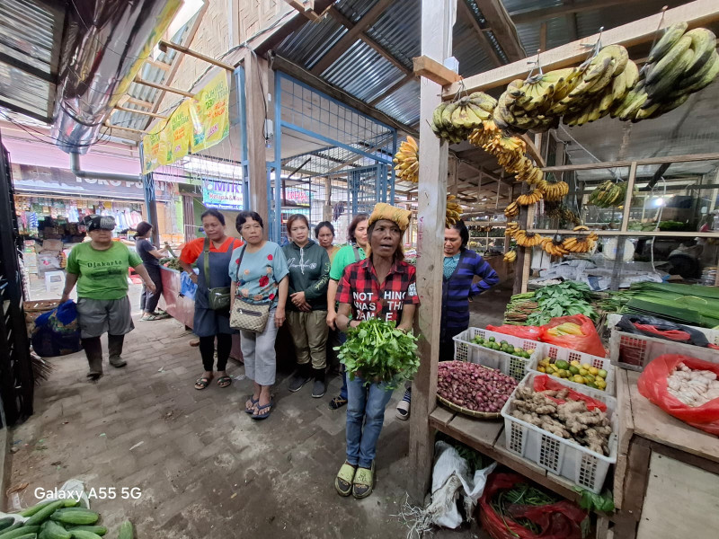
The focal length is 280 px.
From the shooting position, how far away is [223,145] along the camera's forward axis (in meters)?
5.82

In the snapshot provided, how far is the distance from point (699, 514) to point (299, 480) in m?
2.18

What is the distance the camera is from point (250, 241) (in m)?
2.76

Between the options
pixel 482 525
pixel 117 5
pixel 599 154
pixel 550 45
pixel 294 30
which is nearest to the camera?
pixel 482 525

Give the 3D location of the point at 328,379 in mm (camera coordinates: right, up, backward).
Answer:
(-403, -1431, -3629)

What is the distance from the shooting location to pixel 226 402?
10.1ft

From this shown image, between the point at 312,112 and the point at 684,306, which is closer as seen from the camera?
the point at 684,306

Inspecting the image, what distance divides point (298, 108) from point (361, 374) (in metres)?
4.58

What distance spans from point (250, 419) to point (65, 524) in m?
1.32

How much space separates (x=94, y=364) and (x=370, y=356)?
3.95 metres

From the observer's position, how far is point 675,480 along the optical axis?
1098 mm

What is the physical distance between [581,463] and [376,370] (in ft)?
3.58

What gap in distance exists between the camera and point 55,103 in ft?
16.3

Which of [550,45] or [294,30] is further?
[550,45]

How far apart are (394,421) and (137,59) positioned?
4.63m

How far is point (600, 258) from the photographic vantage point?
5910mm

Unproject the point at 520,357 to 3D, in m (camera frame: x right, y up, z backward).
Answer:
(1.36, -0.74, -2.36)

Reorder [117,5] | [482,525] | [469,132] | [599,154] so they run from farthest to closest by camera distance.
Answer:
[599,154], [117,5], [482,525], [469,132]

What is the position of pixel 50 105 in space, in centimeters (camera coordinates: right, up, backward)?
(-564, 300, -510)

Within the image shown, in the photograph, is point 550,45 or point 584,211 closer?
point 550,45

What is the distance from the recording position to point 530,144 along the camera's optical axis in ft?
11.2

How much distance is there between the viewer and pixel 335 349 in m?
1.64

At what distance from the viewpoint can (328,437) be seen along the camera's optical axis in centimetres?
260
